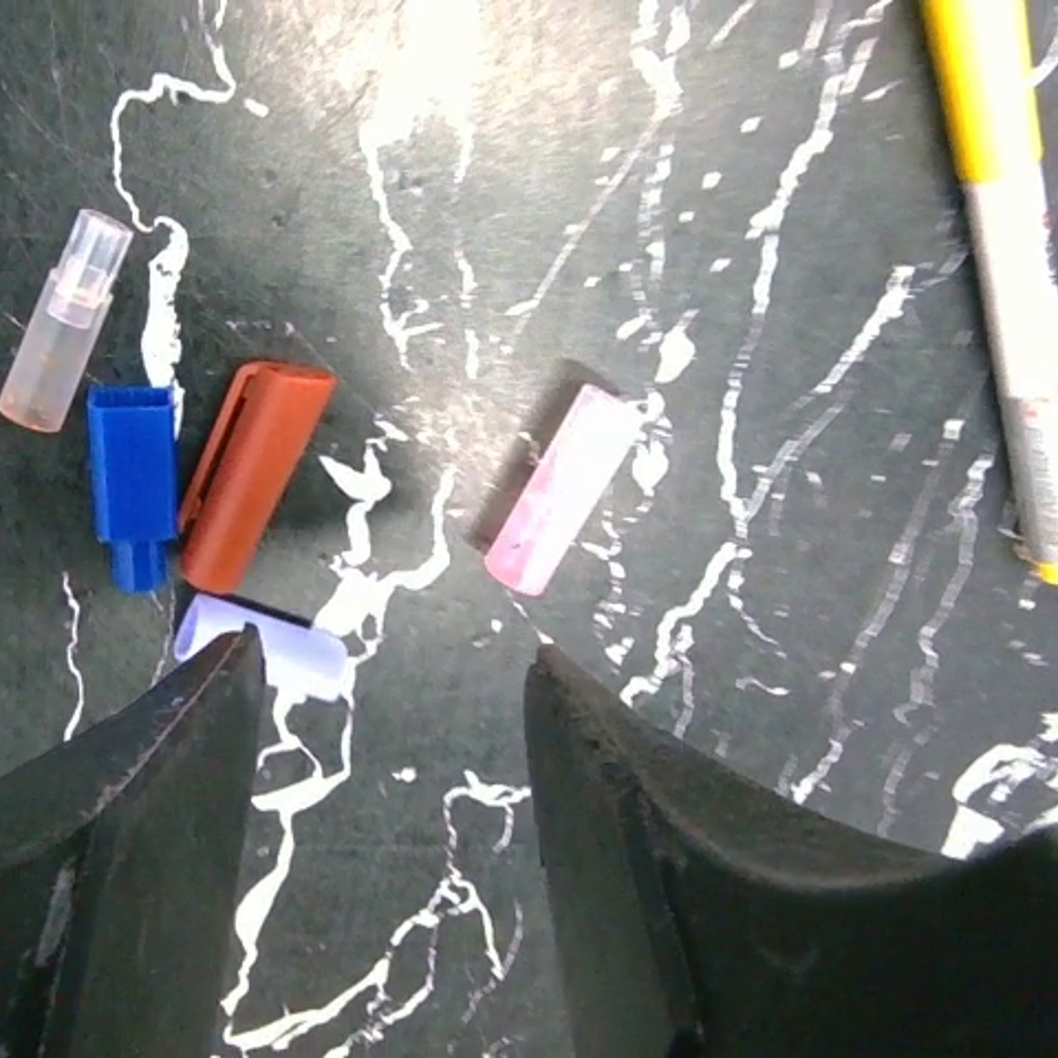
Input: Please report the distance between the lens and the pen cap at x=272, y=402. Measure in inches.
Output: 5.9 inches
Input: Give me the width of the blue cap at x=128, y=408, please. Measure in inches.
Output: 0.5 inches
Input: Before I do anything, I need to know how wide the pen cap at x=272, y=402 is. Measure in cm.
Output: 1.5 centimetres
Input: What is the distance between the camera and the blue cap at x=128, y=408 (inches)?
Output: 5.7 inches
